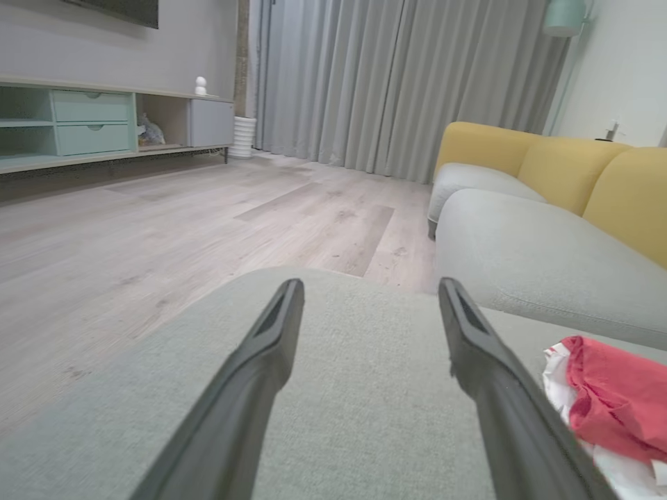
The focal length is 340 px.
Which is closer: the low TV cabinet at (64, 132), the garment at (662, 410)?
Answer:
The garment
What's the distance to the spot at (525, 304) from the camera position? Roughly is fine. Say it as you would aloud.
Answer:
Fifty-five centimetres
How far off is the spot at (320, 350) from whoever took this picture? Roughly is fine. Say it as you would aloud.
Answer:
Thirty-one centimetres
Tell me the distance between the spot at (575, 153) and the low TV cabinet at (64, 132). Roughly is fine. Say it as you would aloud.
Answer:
Two hundred forty-one centimetres
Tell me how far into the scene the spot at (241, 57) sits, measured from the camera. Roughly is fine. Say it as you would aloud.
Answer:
Two hundred ninety-seven centimetres
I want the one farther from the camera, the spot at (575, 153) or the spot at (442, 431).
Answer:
The spot at (575, 153)
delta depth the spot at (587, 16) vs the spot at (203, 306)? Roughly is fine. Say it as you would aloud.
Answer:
Two hundred fifteen centimetres
